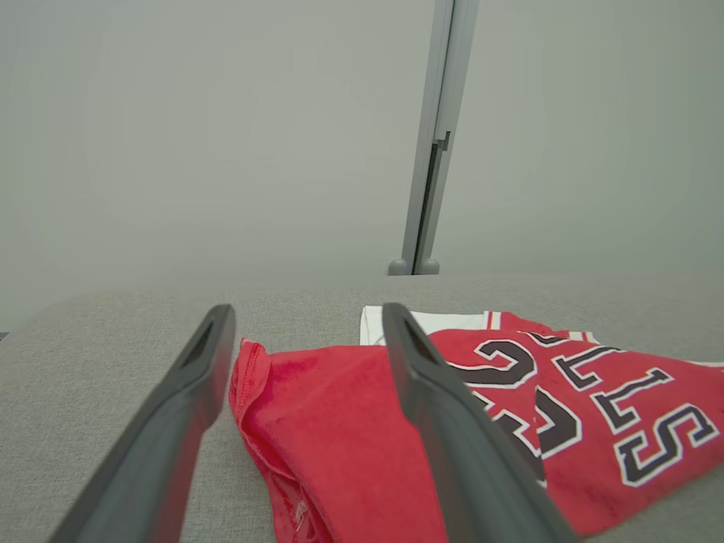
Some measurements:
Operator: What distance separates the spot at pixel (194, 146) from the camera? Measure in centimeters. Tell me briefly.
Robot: Approximately 65.6 cm.
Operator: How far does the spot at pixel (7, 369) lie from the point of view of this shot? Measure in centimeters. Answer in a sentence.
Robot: It's about 29.4 cm away.
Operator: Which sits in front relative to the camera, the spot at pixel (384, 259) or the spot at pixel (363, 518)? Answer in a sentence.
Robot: The closer one is the spot at pixel (363, 518).
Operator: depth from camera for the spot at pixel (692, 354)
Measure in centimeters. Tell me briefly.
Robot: Depth: 36.6 cm.
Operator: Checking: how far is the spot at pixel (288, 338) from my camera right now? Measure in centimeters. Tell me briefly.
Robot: Close to 34.4 cm.
